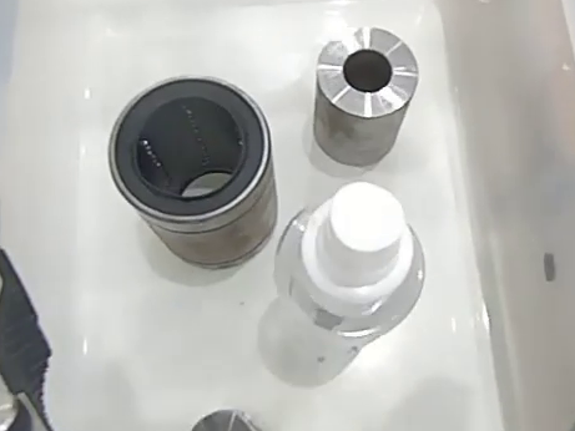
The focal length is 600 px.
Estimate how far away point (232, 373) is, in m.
0.237
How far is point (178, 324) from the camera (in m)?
0.241
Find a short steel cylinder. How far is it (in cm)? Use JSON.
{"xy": [192, 146], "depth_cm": 21.7}
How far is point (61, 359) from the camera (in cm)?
23.5
